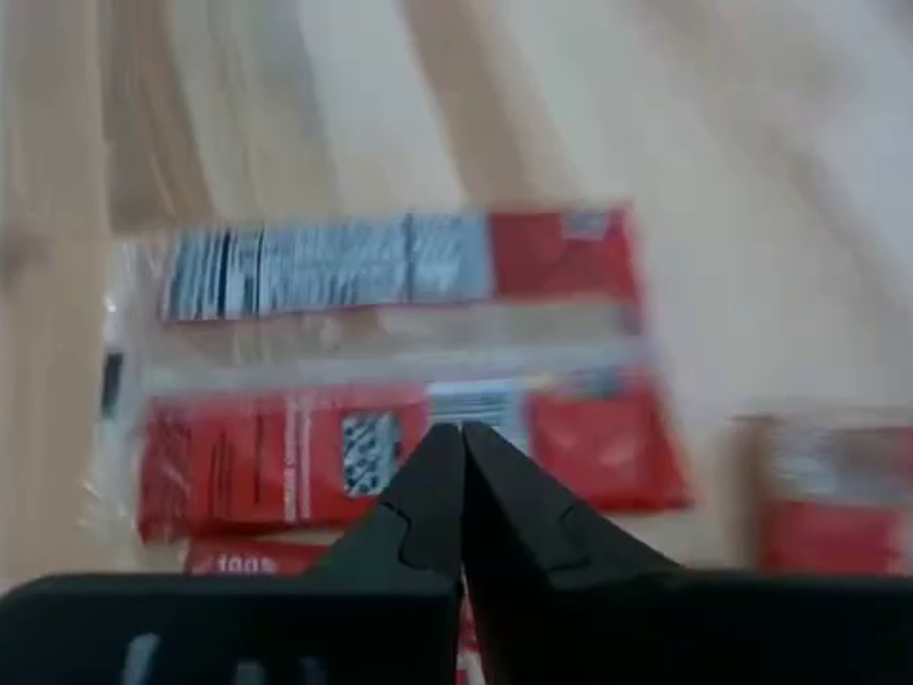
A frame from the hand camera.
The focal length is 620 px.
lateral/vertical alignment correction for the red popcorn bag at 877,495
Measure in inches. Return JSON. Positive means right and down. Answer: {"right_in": 4.9, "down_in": 1.7}
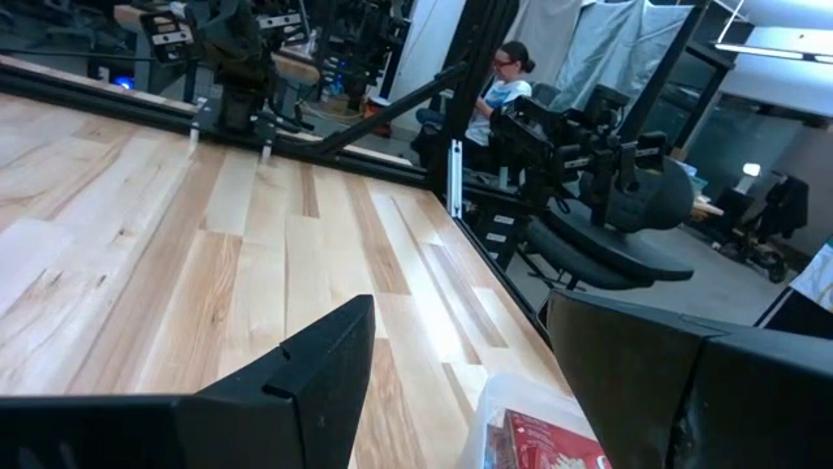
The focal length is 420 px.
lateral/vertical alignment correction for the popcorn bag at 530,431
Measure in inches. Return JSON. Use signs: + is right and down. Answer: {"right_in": 2.4, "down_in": 6.0}
